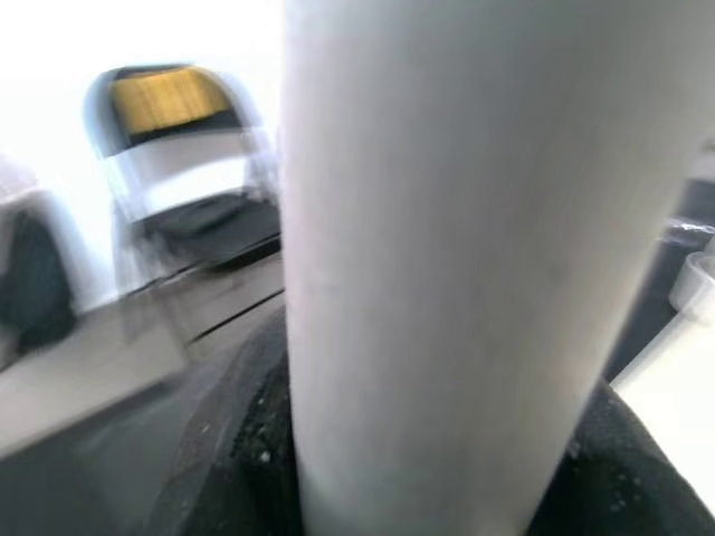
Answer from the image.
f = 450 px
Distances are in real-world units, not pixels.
How much distance lies between the spot at (607, 45) and the spot at (348, 496), point to point? Roughly is fine.
about 0.06 m
How far from the camera would you say the spot at (601, 28) is? Roughly is fine.
about 0.04 m
please estimate depth for the spot at (440, 155)
Roughly is fine.
about 0.05 m
Find the depth of the spot at (570, 270). Roughly is fine.
about 0.05 m
please estimate depth for the spot at (231, 394)
Roughly is fine.
about 0.06 m
